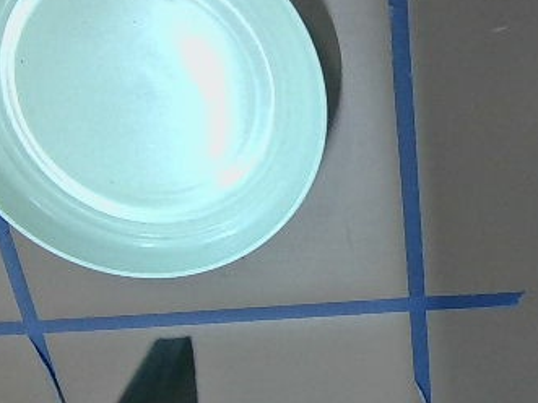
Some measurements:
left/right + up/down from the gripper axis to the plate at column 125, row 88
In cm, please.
14.2 to the left, then 3.0 up
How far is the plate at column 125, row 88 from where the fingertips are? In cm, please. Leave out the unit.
28.4
